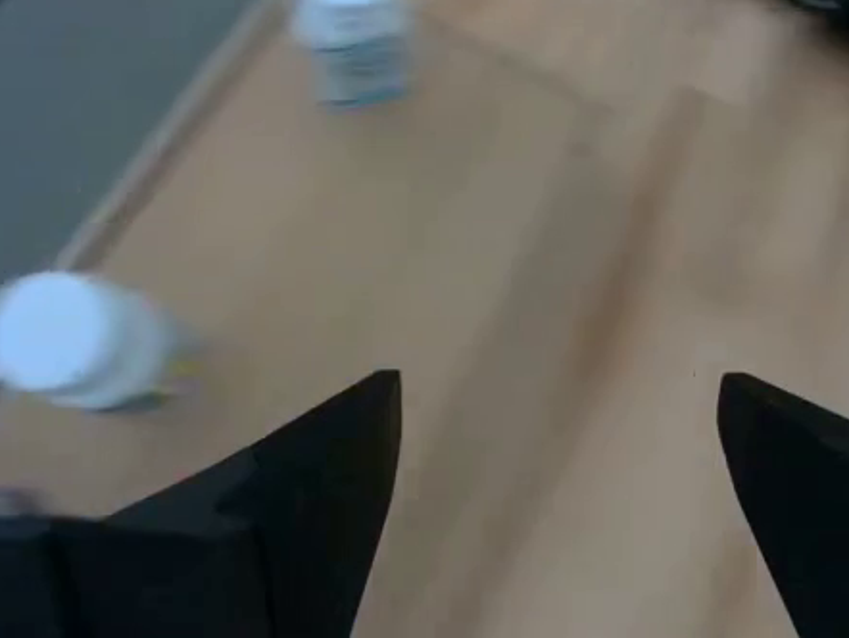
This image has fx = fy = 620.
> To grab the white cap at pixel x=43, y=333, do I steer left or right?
Left.
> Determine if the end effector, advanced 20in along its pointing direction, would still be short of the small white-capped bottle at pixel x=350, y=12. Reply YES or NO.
NO.
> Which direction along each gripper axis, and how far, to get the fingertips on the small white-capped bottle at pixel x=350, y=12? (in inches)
3.5in left, then 3.2in up, then 8.7in forward.
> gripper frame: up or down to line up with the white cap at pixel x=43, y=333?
Down.
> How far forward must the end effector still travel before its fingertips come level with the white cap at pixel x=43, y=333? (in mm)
98mm.
